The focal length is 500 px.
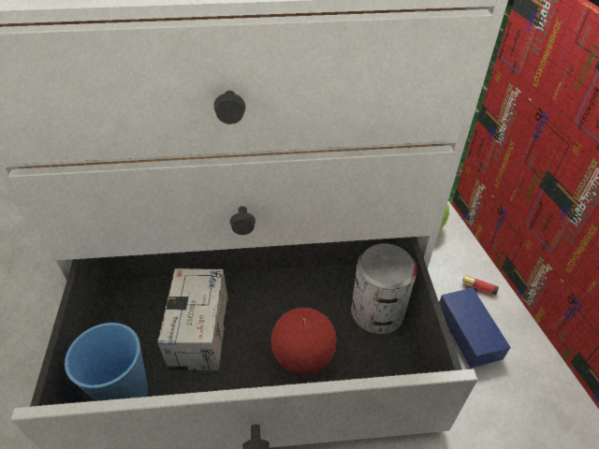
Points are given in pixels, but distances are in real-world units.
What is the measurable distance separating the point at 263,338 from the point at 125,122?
1.138 feet

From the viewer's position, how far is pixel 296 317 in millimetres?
607

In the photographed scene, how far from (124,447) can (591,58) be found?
1007mm

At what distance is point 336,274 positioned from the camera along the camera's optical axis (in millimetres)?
748

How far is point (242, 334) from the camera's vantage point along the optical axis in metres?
0.676

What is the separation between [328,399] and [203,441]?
0.511ft

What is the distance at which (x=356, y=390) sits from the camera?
0.487 m

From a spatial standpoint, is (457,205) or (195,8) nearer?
(195,8)

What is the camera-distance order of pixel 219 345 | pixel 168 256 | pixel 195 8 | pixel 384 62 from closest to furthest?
pixel 195 8
pixel 384 62
pixel 219 345
pixel 168 256

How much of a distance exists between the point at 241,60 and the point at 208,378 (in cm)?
40.0

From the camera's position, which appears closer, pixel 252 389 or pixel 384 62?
pixel 384 62

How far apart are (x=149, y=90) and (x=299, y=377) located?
39.3cm

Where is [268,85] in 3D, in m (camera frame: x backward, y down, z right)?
(-0.443, -0.124, -0.028)

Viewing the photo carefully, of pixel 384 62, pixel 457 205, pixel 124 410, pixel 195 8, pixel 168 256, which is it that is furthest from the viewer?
pixel 457 205

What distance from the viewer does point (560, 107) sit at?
1.036 metres

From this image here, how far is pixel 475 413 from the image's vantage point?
2.012 ft

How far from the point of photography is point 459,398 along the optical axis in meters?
0.521

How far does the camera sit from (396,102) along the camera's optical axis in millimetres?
468

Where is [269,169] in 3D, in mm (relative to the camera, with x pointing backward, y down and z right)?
(-512, -57, -31)

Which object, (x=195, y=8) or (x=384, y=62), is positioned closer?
(x=195, y=8)

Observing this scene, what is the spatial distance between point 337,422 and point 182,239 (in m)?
0.267

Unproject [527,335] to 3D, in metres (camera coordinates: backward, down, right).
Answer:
(-0.691, 0.154, 0.317)

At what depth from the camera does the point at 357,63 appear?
43.5cm
